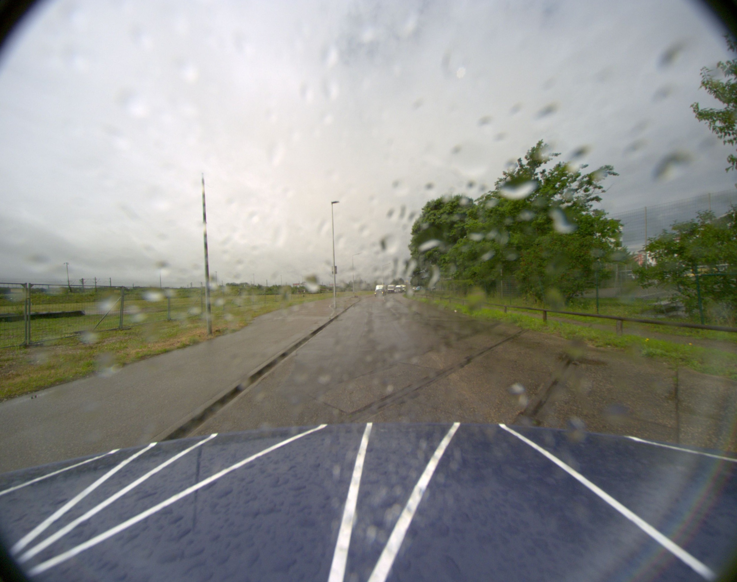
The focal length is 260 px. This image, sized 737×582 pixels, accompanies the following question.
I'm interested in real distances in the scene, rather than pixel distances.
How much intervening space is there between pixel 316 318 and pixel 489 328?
30.0ft

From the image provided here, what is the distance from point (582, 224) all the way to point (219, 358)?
19.4 meters

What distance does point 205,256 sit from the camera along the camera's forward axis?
28.0 feet

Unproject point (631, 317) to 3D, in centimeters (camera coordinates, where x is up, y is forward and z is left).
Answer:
(-102, 1137, -1151)

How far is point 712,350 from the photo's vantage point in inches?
233

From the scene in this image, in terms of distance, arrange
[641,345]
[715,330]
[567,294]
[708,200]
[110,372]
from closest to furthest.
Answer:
1. [110,372]
2. [641,345]
3. [715,330]
4. [567,294]
5. [708,200]

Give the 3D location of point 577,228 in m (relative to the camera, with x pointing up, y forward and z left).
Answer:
(3.85, 15.27, -12.26)

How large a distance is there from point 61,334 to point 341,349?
1401 cm

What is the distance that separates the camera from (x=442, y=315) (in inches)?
573

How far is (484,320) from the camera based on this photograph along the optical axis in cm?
1148

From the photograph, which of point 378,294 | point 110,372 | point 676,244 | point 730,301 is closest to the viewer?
point 110,372

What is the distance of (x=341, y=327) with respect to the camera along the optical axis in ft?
36.8

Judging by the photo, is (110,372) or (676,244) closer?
(110,372)

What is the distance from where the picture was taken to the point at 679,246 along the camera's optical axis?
26.2ft

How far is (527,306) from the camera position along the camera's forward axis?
45.0ft

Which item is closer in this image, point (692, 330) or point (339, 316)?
point (692, 330)

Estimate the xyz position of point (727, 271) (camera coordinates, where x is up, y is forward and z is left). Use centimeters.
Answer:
(58, 679, -937)

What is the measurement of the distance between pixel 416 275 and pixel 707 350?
121ft

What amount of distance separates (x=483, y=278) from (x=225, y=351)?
85.7 ft

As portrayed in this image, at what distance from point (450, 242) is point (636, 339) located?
27.7 meters

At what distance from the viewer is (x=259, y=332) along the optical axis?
401 inches

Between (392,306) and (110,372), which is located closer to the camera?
(110,372)

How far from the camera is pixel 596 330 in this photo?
28.4 ft
